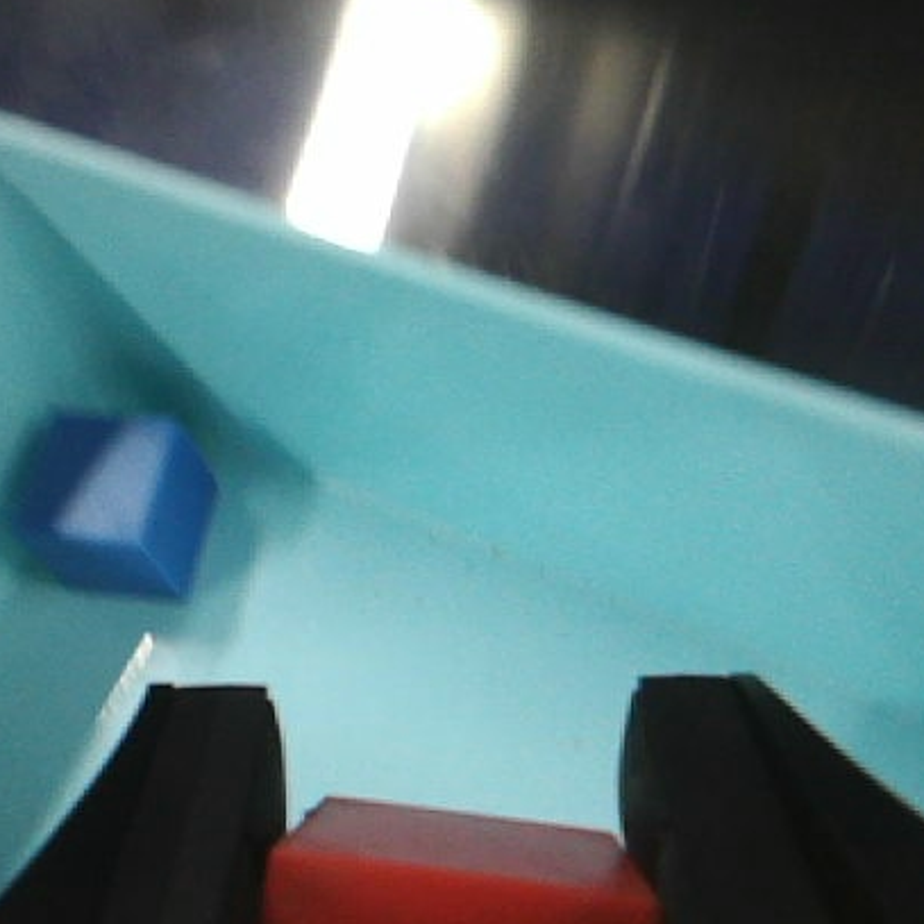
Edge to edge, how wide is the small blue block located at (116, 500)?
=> approximately 4.8 centimetres
